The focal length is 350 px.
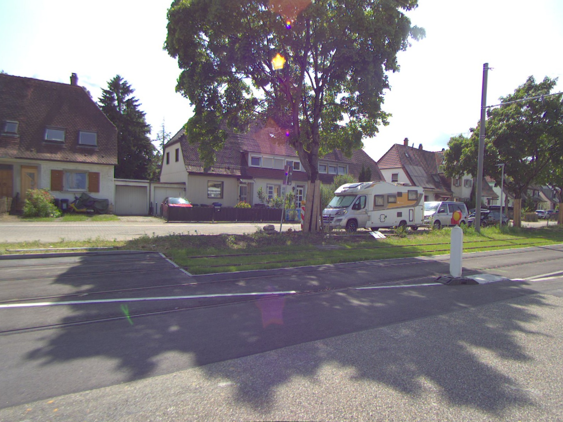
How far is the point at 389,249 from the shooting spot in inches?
488

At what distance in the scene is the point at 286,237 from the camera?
44.0ft

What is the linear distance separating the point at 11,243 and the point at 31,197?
10.7 metres

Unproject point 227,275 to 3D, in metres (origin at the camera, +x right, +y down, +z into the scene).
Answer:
(-1.17, 1.33, 7.47)

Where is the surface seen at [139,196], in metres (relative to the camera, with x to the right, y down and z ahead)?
(-10.80, -1.05, 26.56)

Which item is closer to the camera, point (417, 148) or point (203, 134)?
point (203, 134)

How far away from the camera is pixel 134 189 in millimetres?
26352

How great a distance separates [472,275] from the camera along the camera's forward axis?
7999 millimetres

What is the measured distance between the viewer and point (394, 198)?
65.6ft

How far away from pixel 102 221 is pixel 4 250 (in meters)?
10.8

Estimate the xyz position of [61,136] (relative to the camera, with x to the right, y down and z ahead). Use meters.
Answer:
(-17.56, -5.71, 27.89)

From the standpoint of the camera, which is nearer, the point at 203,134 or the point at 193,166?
the point at 203,134

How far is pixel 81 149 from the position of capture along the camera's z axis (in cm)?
2439

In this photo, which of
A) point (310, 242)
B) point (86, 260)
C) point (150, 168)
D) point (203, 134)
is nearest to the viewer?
point (86, 260)

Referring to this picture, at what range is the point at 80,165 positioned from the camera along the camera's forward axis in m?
24.0

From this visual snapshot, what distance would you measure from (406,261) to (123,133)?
62095 millimetres

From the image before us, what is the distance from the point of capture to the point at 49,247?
948 centimetres

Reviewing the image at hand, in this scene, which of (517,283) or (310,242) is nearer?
(517,283)

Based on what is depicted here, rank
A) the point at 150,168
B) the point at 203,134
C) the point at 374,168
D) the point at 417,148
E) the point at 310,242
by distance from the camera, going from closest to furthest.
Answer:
the point at 310,242, the point at 203,134, the point at 374,168, the point at 417,148, the point at 150,168

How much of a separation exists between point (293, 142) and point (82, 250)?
9108mm

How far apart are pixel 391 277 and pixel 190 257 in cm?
528

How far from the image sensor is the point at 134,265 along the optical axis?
320 inches

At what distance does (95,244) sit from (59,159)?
1622 centimetres
